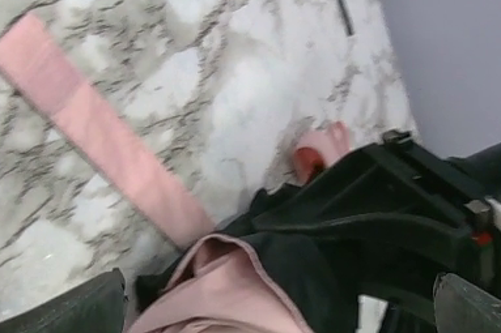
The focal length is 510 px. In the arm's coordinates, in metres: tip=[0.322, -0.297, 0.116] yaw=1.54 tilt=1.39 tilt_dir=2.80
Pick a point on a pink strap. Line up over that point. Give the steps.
Pink strap: pixel (25, 55)
Spot straight below the gripper: (57, 313)
Offset right in the picture: about -0.034 m
Offset up in the picture: about 0.096 m
Picture right, in the arm's axes = (cos(yaw), sin(yaw)) = (cos(1.54), sin(1.54)) = (0.031, 1.000)
Picture up, in the arm's axes = (-sin(yaw), cos(yaw)) = (-1.000, 0.031)
Move = offset right * picture right + offset up * picture up = -0.034 * (0.031, 1.000) + 0.096 * (-1.000, 0.031) = (-0.097, -0.031) m
Goal = tip + move = (0.322, -0.297) + (-0.097, -0.031) = (0.225, -0.328) m
Distance to move = sqrt((-0.097)^2 + (-0.031)^2) = 0.102 m
Lined up already (within 0.02 m)? 0.102 >= 0.02, so no
